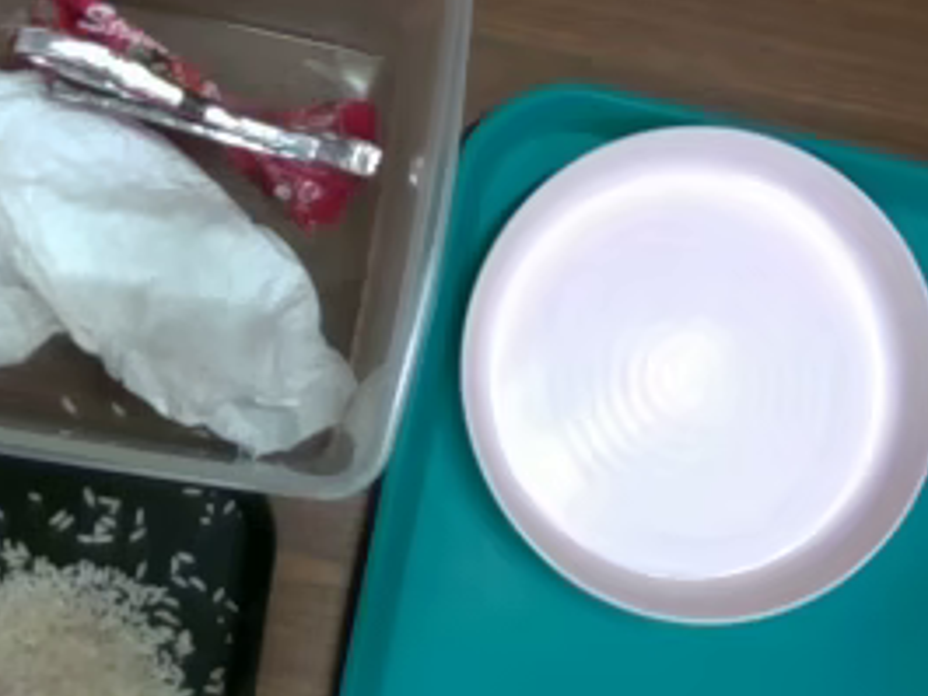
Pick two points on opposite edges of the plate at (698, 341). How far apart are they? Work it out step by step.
Actual span ≈ 18.7 cm
Opposite edges: (703, 127), (703, 620)
Apparent span = 620 - 127 = 493 px
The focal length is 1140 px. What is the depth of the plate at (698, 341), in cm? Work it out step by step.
Depth = focal length * actual span / apparent span = 1140 * 18.7 / 493 = 43.2 cm
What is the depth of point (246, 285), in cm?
40.5
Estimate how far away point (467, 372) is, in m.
0.426
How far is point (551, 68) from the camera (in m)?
0.450
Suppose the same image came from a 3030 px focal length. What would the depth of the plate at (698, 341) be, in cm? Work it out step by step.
Depth = focal length * actual span / apparent span = 3030 * 18.7 / 493 = 114.9 cm
